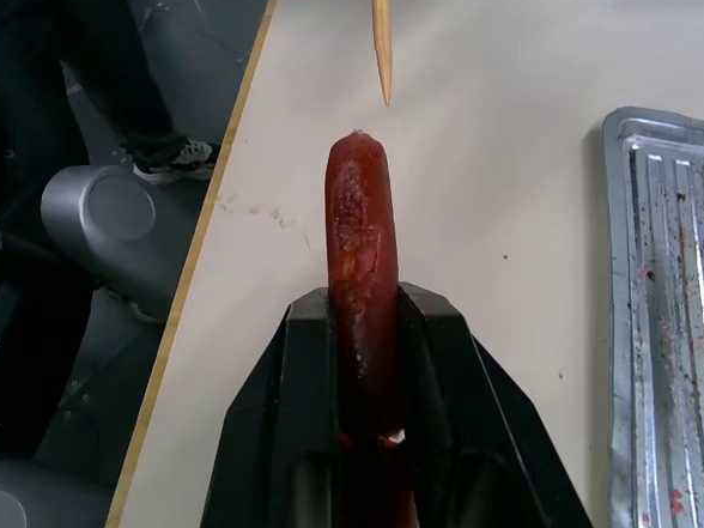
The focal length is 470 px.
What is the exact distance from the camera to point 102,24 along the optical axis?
82.0 centimetres

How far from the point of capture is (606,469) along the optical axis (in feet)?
0.540

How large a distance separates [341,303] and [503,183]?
0.166m

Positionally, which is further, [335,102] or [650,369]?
[335,102]

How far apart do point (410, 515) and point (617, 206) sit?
0.178m

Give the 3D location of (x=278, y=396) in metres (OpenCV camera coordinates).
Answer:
(-0.010, 0.018, 0.064)

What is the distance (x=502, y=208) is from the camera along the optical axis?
220 mm

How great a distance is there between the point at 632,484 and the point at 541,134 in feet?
0.528

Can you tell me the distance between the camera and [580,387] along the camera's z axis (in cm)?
17.9

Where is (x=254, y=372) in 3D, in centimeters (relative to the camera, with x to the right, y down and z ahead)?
(-1.5, 1.6, 7.0)

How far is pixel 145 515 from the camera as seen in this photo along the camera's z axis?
160mm

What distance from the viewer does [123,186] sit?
0.380m

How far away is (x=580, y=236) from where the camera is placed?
0.690 ft

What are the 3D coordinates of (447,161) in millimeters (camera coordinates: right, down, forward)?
(47, -51, 234)

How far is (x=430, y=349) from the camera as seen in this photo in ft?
0.227

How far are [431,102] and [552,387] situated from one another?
0.508ft

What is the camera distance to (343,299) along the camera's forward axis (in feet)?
0.277

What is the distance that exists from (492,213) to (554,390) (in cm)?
8.2

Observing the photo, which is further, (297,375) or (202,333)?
(202,333)

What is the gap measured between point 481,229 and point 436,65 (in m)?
0.108

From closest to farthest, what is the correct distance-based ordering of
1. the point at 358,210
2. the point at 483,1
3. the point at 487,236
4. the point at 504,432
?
the point at 504,432 < the point at 358,210 < the point at 487,236 < the point at 483,1

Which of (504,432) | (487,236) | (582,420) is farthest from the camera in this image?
(487,236)
